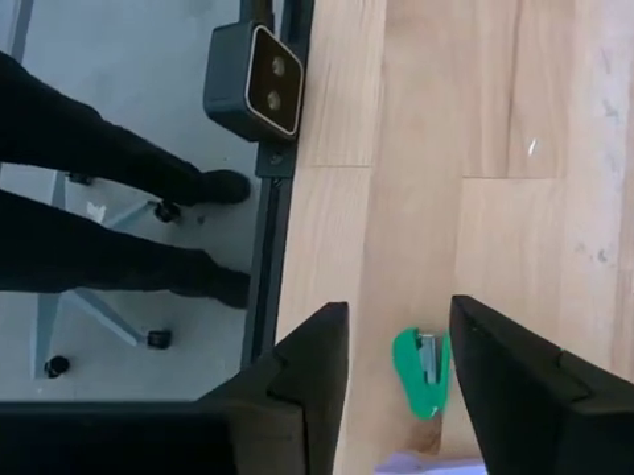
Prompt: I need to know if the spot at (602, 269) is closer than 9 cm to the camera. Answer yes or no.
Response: no

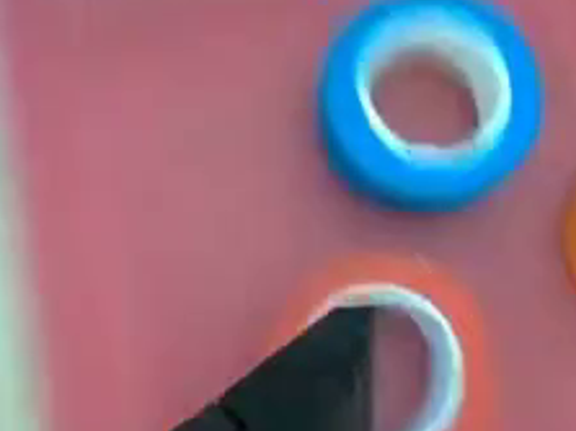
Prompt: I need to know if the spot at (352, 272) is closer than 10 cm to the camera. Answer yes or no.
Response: no

